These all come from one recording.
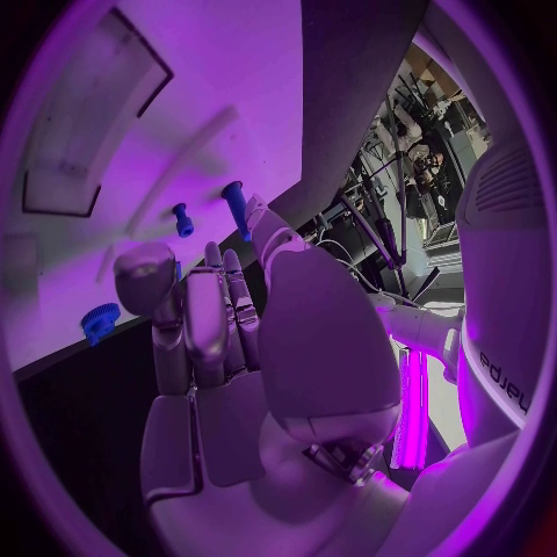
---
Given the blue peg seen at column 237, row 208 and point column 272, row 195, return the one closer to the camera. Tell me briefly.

The closer one is the blue peg seen at column 237, row 208.

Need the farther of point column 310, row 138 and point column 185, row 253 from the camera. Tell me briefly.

The more distant is point column 185, row 253.

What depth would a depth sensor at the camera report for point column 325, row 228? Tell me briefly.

The depth is 119.2 centimetres.

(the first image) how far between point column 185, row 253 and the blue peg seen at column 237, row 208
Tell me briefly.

I get 11.1 centimetres.

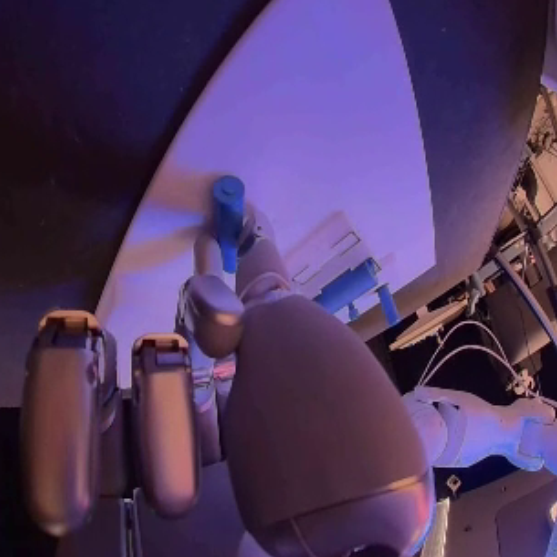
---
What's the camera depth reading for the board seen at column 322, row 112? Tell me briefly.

I'd say 10.3 centimetres.

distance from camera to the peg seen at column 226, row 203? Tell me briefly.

It's about 10.7 centimetres away.

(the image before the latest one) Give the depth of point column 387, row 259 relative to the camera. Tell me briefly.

Its depth is about 55.2 centimetres.

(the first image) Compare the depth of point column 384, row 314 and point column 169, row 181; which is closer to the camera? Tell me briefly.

Point column 169, row 181 is the nearer one.

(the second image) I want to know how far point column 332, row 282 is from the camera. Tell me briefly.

Somewhere near 20.9 centimetres.

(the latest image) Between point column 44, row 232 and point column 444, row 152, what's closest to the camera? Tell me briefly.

point column 44, row 232

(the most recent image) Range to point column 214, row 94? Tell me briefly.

Close to 8.0 centimetres.

